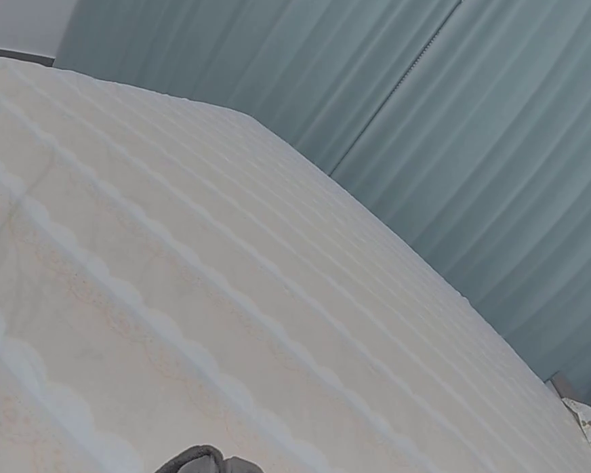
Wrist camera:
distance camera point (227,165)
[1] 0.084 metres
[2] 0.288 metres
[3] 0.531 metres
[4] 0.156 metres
[3]
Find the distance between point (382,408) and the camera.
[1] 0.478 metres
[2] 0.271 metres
[2]
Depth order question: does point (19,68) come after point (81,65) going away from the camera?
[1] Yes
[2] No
[2]
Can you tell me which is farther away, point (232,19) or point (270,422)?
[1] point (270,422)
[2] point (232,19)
[2]
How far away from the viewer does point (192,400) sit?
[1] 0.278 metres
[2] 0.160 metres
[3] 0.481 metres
[2]
